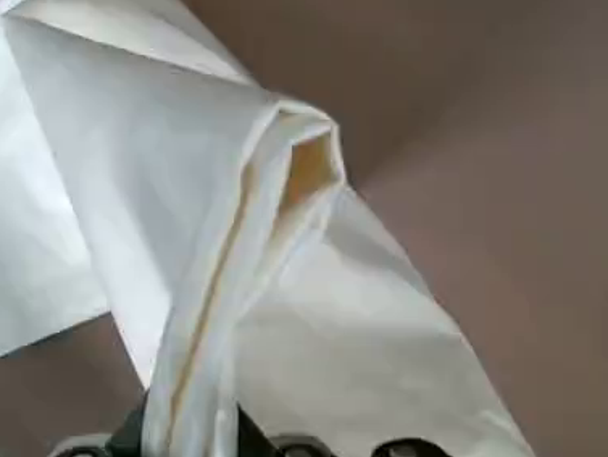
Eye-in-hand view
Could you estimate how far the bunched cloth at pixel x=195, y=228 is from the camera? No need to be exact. About 5 inches from the camera.
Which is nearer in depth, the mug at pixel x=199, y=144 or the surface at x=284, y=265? I can't tell, because I don't see any mug.
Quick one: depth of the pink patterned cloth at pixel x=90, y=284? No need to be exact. No pink patterned cloth in view, so I can't say.
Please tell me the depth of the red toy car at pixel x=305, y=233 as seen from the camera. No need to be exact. I don't see a red toy car.
